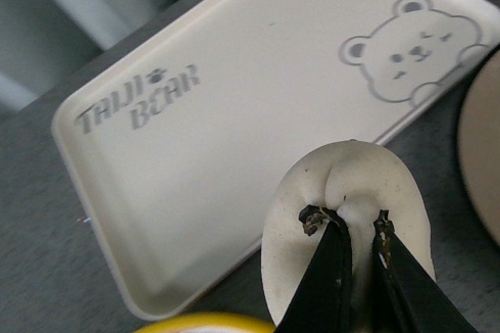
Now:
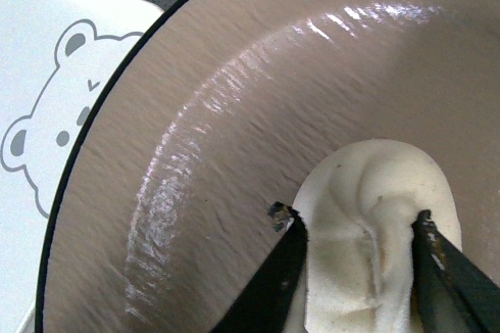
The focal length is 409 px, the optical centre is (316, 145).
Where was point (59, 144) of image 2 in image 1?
[392, 61]
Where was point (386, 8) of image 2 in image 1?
out of view
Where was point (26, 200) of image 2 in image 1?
[359, 85]
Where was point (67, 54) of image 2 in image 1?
[405, 11]
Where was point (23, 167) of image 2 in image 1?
[361, 64]
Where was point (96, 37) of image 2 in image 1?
[431, 9]
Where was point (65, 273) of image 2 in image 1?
[469, 120]
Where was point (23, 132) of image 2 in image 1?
[362, 45]
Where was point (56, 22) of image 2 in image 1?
out of view
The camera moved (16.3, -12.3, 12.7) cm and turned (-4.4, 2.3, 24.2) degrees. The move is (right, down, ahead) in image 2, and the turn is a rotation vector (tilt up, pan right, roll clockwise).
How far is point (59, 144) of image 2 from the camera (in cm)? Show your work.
Match in image 1: (392, 61)
Lens distortion: small
Corrected for the turn = (392, 61) rotated by (4.4, -2.3, -24.2) degrees = (329, 8)
Parallax in x = 329 − 59 = 270 px
Pixels from centre = 329 − 316 = 13 px
Depth = (focal length × move right − pixels from centre × move ahead) / parallax = (409 × 16.3 − 13 × 12.7) / 270 = (6666.7 − 165.1) / 270 = 6501.6 / 270 = 24.1 cm
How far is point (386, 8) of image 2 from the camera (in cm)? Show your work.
Match in image 1: out of view, so can't triangulate
Depth by eye ≈ 14.3 cm
